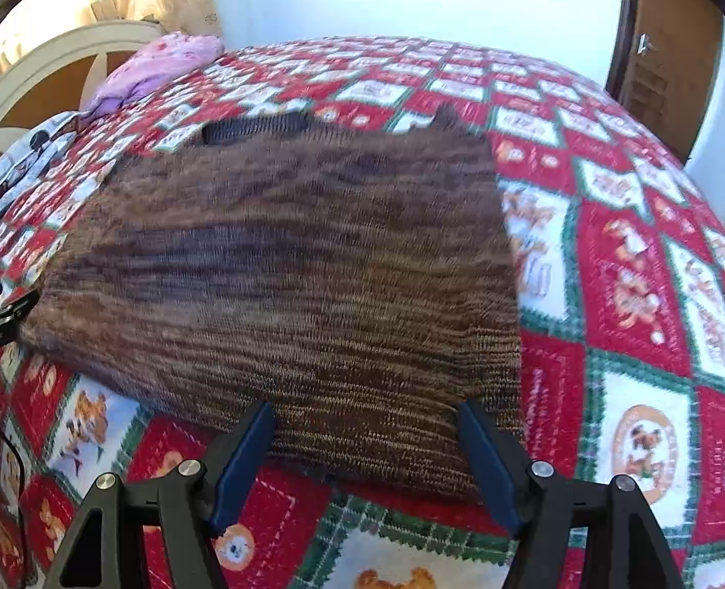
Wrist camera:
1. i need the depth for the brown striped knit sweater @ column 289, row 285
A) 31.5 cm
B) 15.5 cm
B
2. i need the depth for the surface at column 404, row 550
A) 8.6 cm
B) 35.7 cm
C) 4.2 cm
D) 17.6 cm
A
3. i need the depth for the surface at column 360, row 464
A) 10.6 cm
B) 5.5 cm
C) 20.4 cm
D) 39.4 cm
A
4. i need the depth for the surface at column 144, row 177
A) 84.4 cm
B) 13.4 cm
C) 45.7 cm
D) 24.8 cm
D
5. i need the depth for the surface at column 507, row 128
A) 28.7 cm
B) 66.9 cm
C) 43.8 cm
A
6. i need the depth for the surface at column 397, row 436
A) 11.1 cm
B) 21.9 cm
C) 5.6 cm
A
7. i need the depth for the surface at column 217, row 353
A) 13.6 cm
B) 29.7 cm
A
